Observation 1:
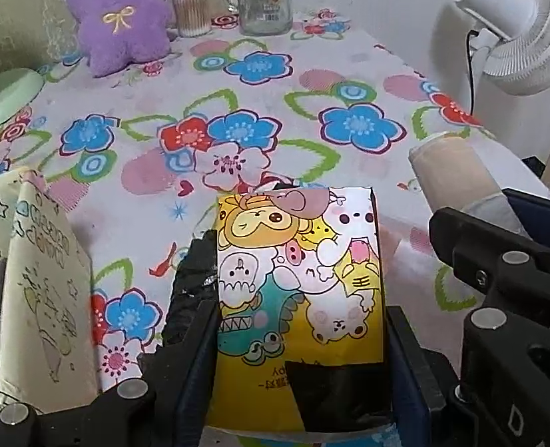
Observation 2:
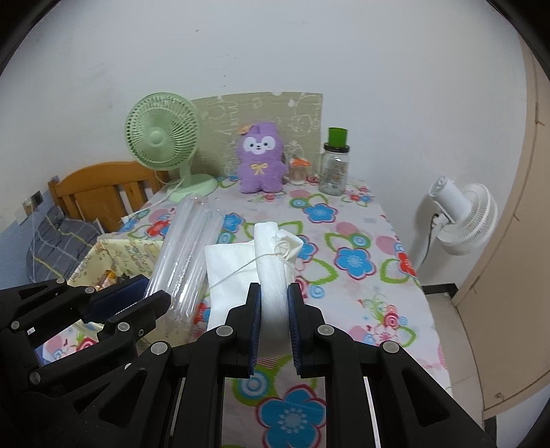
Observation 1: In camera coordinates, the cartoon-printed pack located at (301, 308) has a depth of 4.2 inches.
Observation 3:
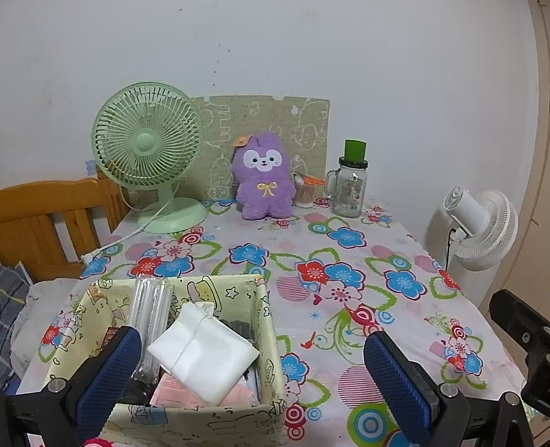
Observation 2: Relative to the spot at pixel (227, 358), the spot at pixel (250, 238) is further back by 14.7 inches.
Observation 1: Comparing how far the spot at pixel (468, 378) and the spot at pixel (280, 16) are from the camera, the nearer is the spot at pixel (468, 378).
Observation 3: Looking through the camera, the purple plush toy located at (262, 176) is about 24.2 inches away.
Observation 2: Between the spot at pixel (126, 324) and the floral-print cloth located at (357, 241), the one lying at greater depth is the floral-print cloth located at (357, 241).
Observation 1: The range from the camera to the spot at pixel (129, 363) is 9.2 inches.
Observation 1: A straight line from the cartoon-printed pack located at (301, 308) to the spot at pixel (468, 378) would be 2.0 inches long.
